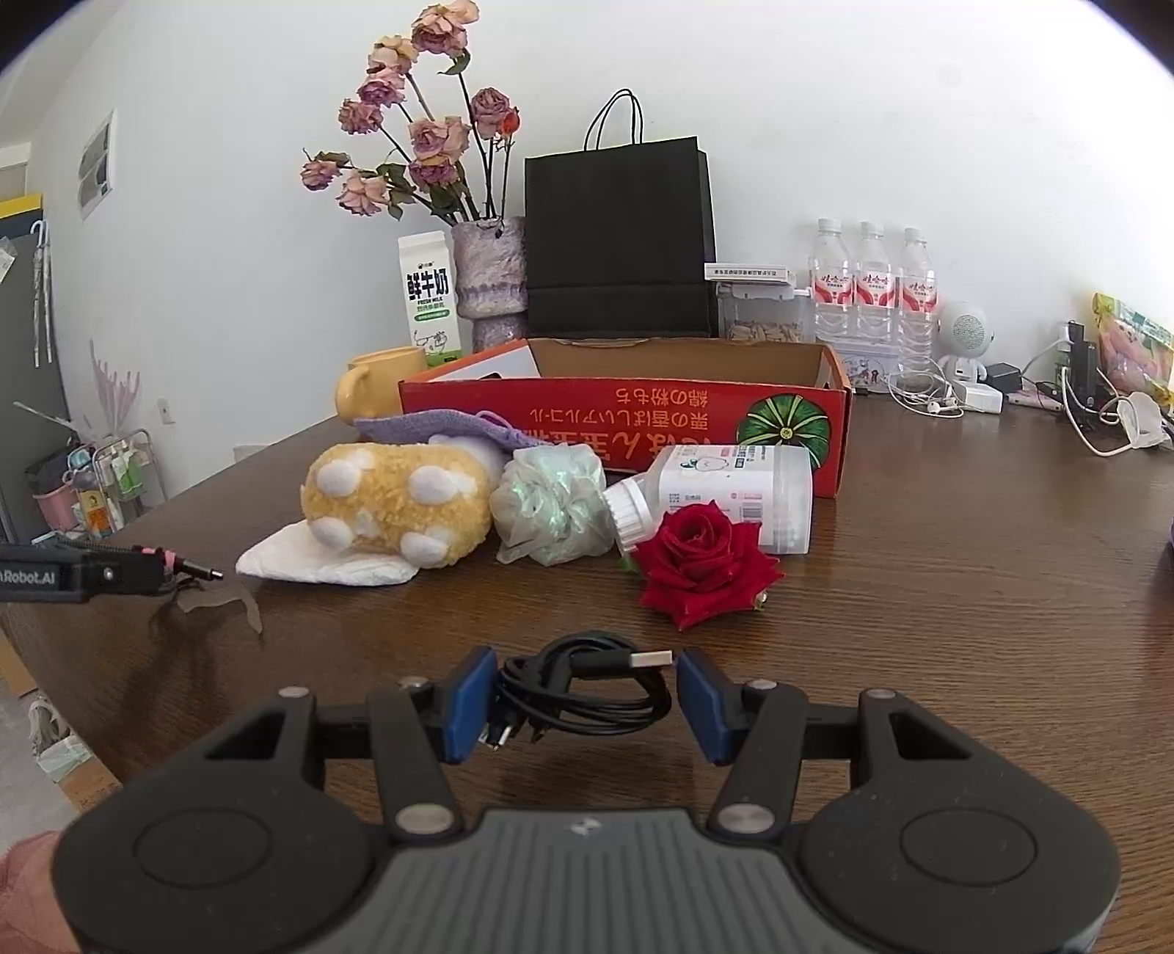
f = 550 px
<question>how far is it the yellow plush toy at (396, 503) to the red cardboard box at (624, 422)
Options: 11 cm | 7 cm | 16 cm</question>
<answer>16 cm</answer>
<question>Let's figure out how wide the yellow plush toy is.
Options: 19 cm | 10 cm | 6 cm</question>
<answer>6 cm</answer>
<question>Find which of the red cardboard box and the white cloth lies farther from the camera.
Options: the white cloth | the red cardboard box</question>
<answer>the red cardboard box</answer>
